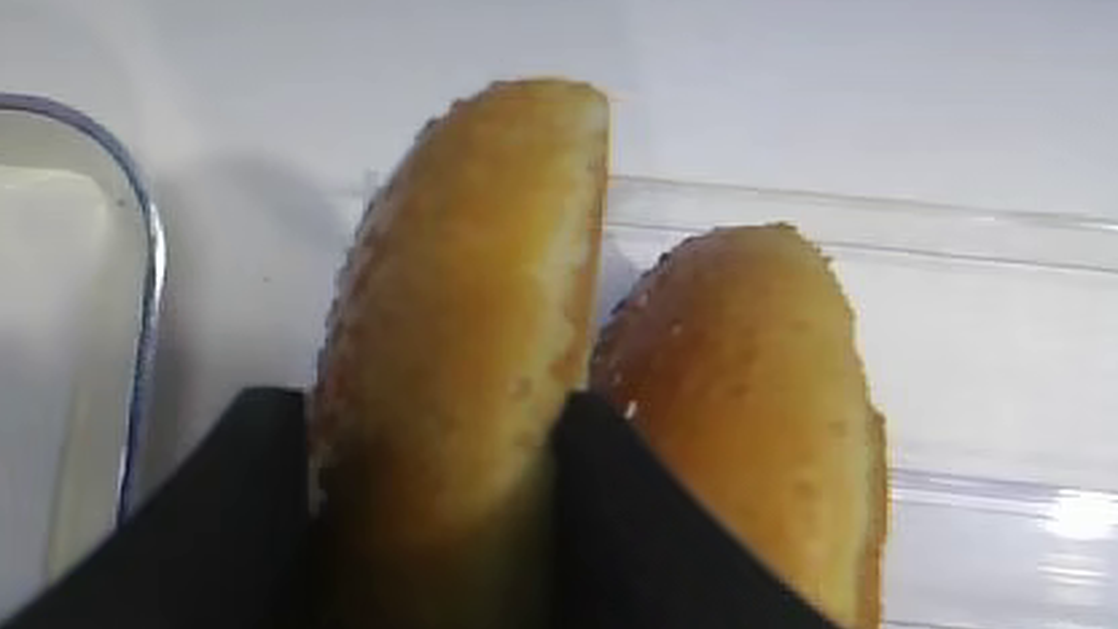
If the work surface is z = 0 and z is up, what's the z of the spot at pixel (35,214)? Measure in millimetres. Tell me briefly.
Relative to the work surface, the height of the spot at pixel (35,214) is 0 mm.

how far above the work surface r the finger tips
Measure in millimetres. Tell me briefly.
The fingertips are 141 mm off the work surface.

